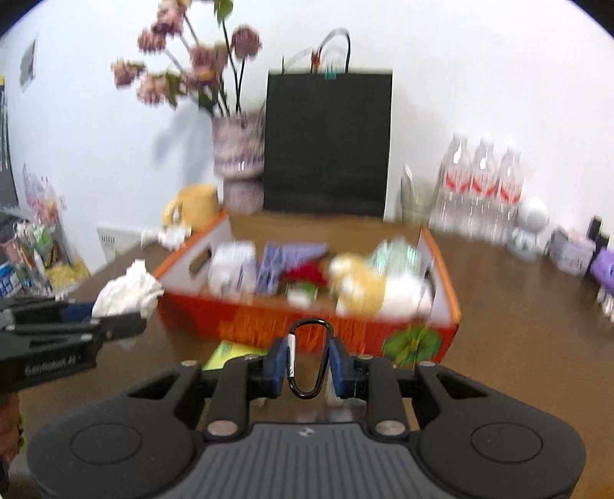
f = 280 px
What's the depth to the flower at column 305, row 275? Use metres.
About 0.355 metres.
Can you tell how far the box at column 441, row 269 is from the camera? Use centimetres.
About 31.6 centimetres.
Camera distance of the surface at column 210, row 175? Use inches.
About 29.9 inches.
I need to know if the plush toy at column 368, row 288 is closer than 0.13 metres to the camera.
No.
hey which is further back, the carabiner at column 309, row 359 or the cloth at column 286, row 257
The cloth.
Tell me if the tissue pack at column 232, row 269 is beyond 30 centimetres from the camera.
Yes.
